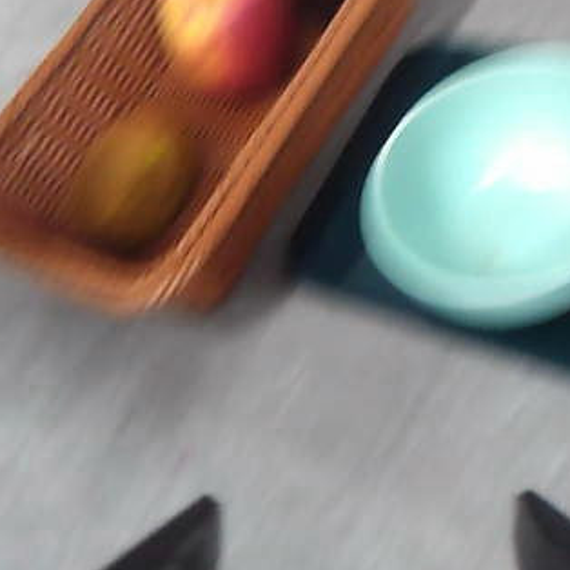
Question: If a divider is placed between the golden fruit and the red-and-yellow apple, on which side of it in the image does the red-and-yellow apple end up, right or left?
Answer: Right.

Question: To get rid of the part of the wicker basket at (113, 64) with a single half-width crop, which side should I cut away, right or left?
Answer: Left.

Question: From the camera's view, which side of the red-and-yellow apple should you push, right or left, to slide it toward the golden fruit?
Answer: Right.

